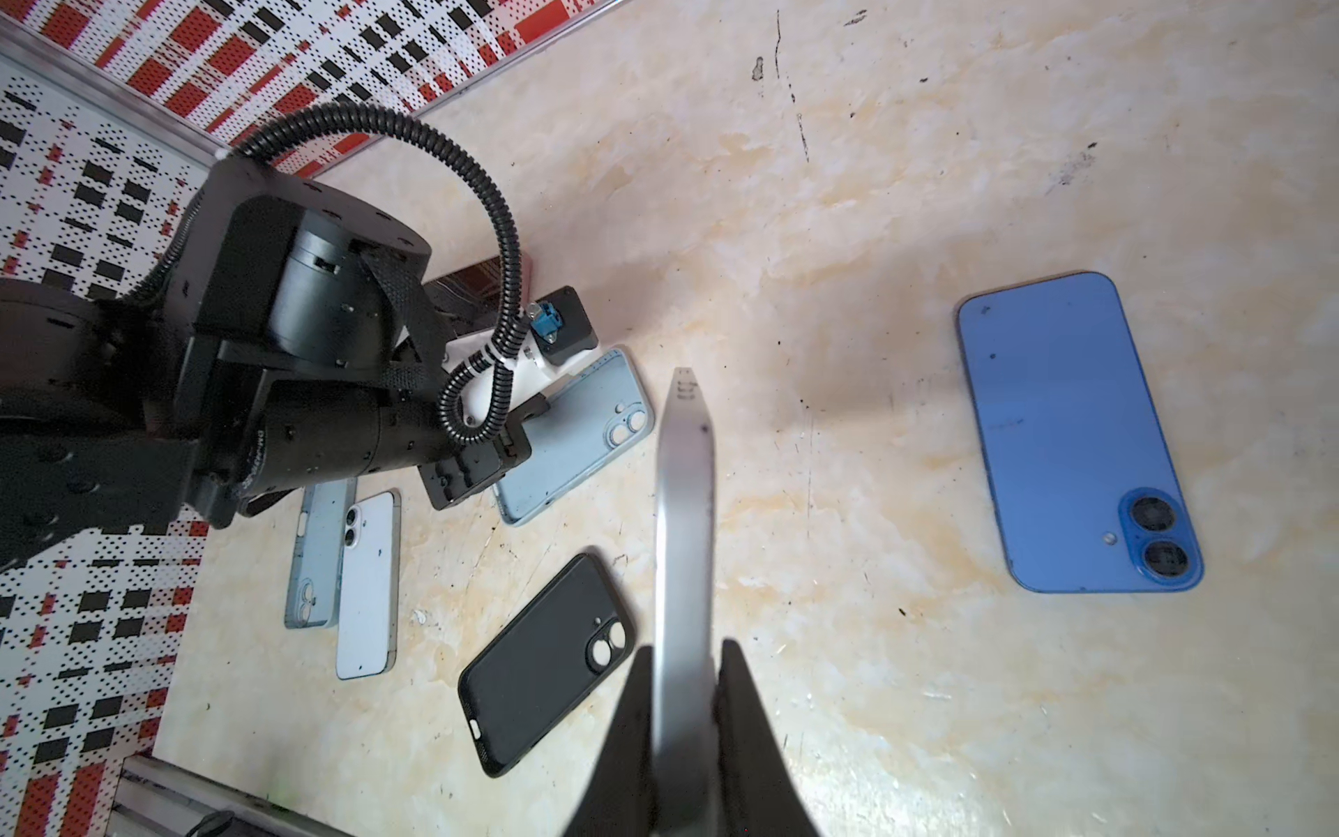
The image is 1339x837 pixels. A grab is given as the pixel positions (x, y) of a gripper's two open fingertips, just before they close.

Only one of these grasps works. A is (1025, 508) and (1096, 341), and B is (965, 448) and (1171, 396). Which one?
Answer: B

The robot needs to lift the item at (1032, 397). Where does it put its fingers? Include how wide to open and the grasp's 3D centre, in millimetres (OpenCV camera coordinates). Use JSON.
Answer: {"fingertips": [[959, 437], [1181, 411]], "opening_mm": 90, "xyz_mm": [192, 8, 235]}

